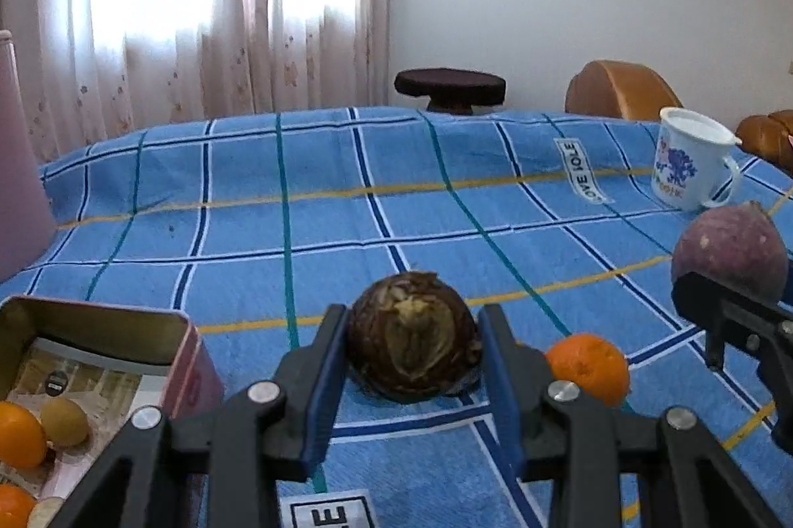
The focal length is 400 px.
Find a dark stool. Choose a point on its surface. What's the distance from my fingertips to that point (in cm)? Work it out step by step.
Where the fingertips would meet: pixel (412, 318), depth: about 13.1 cm
Dark stool: pixel (449, 85), depth: about 196.5 cm
Forward = object depth - fingertip depth = 196.5 - 13.1 = 183.4 cm
Right of the fingertips: about 18.3 cm
Down from the fingertips: about -68.4 cm
Straight-line distance = sqrt(forward^2 + right^2 + down^2) = sqrt(183.4^2 + 18.3^2 + (-68.4)^2) = 196.6 cm
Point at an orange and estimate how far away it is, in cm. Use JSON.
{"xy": [591, 366], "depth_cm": 15.9}
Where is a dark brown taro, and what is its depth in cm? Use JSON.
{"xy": [414, 342], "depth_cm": 10.2}
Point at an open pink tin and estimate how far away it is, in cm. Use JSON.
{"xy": [96, 331], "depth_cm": 16.3}
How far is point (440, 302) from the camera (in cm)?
10.9
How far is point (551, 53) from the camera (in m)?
2.233
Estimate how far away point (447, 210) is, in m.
0.355
